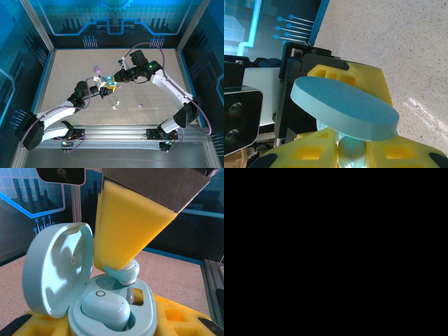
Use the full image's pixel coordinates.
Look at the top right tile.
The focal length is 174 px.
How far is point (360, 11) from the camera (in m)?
0.49
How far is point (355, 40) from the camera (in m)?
0.50
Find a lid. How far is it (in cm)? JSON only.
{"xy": [344, 109], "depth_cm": 7.2}
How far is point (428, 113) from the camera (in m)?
0.33
